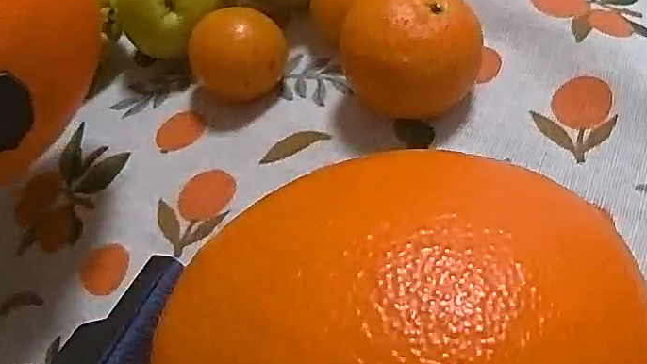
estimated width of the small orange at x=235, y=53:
3.7 cm
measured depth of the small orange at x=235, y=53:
19.8 cm
